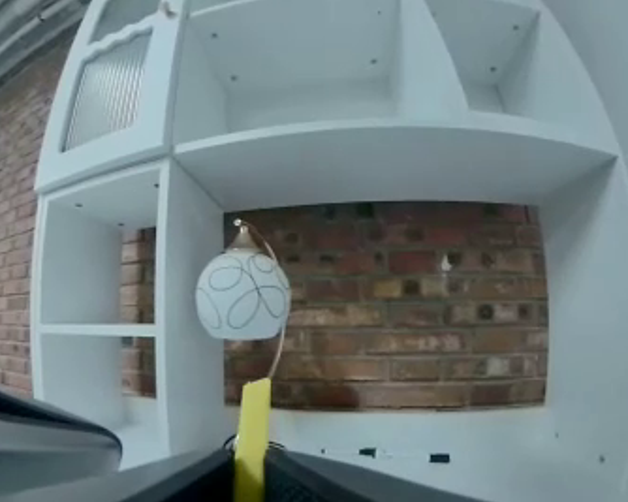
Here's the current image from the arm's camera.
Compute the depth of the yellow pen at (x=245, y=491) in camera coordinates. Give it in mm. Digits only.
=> 81
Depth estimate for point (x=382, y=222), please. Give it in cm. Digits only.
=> 65.3
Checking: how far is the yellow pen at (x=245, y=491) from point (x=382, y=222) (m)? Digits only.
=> 0.618
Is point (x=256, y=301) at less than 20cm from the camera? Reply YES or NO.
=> NO
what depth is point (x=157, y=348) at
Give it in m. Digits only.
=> 0.316
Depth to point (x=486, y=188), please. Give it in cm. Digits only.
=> 53.1
